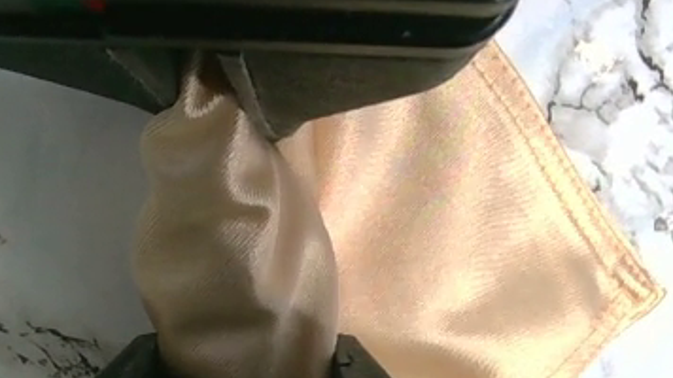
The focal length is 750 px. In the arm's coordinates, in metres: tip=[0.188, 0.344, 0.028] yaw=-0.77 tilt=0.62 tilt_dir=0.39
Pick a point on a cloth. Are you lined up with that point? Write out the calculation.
Cloth: at (426, 225)
Where the gripper would land if lowered vertically: (247, 355)
Offset right in the image ~ 0.045 m
Offset up in the image ~ 0.020 m
Image right, in the arm's axes = (cos(yaw), sin(yaw)) = (cos(-0.77), sin(-0.77)) = (0.718, -0.696)
Image up, in the arm's axes = (-sin(yaw), cos(yaw)) = (0.696, 0.718)
Move = offset right * image right + offset up * image up = 0.045 * (0.718, -0.696) + 0.020 * (0.696, 0.718) = (0.046, -0.017) m
Target = tip + move = (0.188, 0.344) + (0.046, -0.017) = (0.234, 0.327) m
Length of the move = sqrt(0.046**2 + (-0.017)**2) = 0.049 m
Lined up (within 0.02 m)? 0.049 >= 0.02, so no
